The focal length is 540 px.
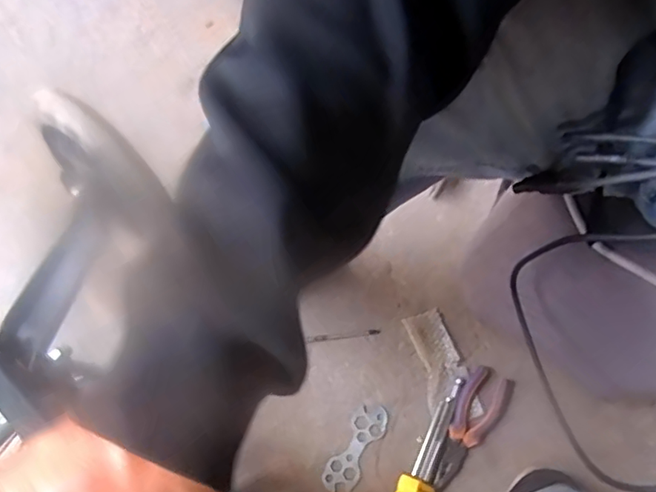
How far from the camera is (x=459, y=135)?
1.150 feet

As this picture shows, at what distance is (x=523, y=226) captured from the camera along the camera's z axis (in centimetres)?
55.3

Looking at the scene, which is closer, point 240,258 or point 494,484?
point 240,258

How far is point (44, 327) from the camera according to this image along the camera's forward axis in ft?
1.15

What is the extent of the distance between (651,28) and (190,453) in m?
0.36

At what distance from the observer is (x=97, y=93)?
870 millimetres

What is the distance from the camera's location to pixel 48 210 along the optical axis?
819 mm

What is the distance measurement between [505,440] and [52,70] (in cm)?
89.0

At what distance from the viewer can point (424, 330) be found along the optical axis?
0.76m

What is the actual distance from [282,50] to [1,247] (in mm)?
731

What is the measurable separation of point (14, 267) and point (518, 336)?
0.73m

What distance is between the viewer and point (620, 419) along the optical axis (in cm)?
72.6

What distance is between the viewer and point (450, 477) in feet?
2.25

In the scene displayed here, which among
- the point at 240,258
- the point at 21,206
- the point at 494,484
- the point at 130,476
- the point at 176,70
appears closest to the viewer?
the point at 130,476

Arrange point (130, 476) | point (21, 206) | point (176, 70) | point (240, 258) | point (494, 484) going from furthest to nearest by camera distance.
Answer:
point (176, 70) > point (21, 206) > point (494, 484) > point (240, 258) > point (130, 476)

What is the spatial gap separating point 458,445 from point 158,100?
701 mm

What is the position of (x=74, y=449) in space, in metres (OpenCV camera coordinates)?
(-0.079, 0.063, 0.156)

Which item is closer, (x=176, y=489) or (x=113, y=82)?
(x=176, y=489)

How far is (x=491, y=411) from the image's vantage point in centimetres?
71.5

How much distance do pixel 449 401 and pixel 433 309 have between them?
0.13 m

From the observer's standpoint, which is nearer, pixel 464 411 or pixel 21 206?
pixel 464 411

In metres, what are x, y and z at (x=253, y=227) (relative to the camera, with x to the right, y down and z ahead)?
(-0.025, -0.006, 0.178)

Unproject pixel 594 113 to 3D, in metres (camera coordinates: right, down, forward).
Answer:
(0.174, -0.085, 0.377)
